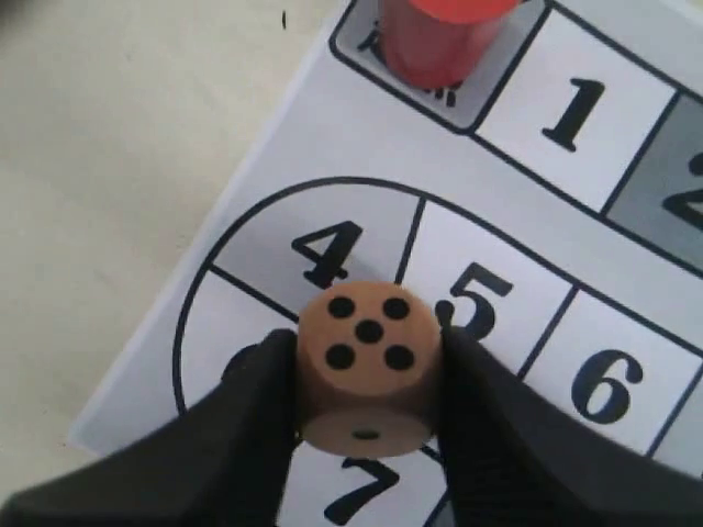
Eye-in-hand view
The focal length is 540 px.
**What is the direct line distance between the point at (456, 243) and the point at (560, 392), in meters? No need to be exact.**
Around 0.06 m

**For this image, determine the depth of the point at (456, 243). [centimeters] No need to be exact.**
Around 17 cm

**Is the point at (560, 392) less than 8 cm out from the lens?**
No

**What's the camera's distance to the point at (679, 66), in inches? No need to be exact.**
Around 7 in

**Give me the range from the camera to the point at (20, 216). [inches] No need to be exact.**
Around 7 in

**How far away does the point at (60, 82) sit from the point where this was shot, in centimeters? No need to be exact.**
Around 17 cm

